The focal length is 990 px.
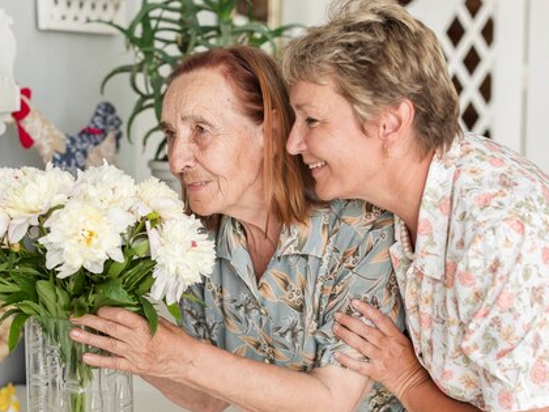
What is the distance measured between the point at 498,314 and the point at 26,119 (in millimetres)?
1096

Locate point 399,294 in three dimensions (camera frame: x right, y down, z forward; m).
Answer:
(0.20, 0.14, 1.59)

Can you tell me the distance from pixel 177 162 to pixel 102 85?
81 cm

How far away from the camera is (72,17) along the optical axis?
91.6 inches

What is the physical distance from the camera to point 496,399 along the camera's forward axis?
4.46ft

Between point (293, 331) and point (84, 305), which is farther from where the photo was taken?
point (293, 331)

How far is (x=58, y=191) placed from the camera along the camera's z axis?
131 cm

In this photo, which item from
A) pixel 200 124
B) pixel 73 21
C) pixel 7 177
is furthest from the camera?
pixel 73 21

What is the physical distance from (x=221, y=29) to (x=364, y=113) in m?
0.96

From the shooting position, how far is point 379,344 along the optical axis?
1547 mm

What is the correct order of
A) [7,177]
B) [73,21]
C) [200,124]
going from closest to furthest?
[7,177]
[200,124]
[73,21]

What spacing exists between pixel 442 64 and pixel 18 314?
2.33 feet

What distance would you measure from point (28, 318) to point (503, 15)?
8.93 ft

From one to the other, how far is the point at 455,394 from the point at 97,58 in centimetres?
140

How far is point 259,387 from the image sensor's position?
148 cm

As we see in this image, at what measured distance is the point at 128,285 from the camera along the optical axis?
1334mm

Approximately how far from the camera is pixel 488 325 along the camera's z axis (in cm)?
134

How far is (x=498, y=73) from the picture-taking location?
370cm

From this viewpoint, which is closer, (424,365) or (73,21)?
(424,365)

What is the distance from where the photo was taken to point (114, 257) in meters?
1.25

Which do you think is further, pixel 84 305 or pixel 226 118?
pixel 226 118

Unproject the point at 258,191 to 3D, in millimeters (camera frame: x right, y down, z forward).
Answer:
(-27, -24, 1636)

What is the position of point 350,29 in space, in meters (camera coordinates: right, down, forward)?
(0.11, -0.26, 1.46)
